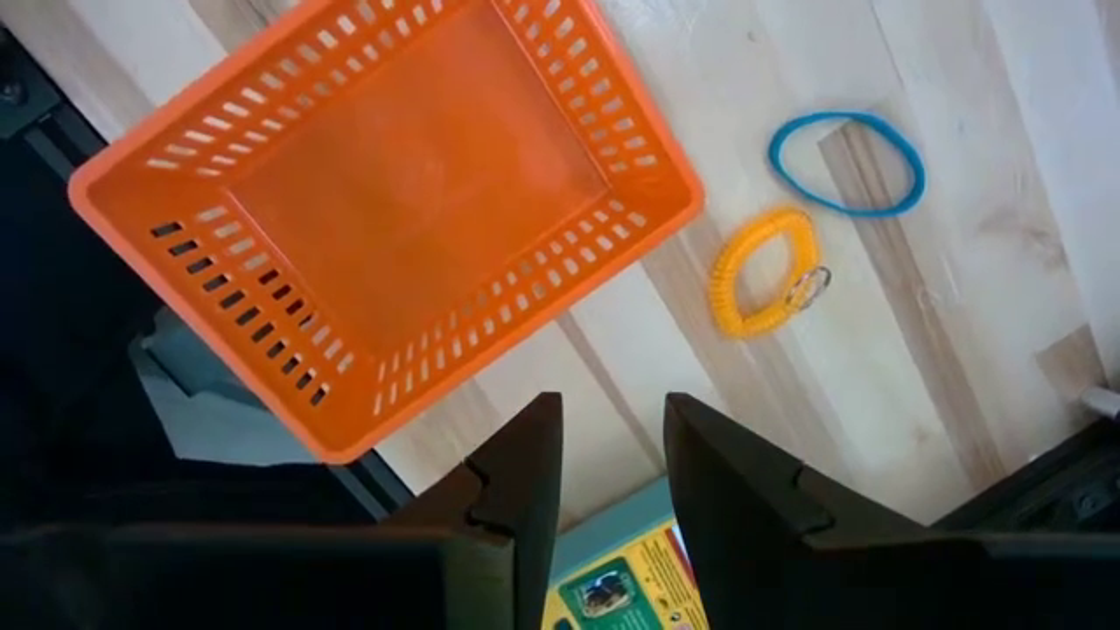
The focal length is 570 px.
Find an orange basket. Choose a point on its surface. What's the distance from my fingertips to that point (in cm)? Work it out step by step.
Where the fingertips would meet: pixel (617, 414), depth ≈ 10.9 cm
Orange basket: pixel (387, 209), depth ≈ 22.3 cm
Forward = object depth − fingertip depth = 22.3 − 10.9 = 11.4 cm
Right of the fingertips ≈ -7.9 cm
Down from the fingertips ≈ -6.1 cm
Total distance = √(forward² + right² + down²) = √(11.4² + (-7.9)² + (-6.1)²) = 15.2 cm
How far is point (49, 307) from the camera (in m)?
0.218
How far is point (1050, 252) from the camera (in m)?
0.272
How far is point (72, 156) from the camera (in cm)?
20.3
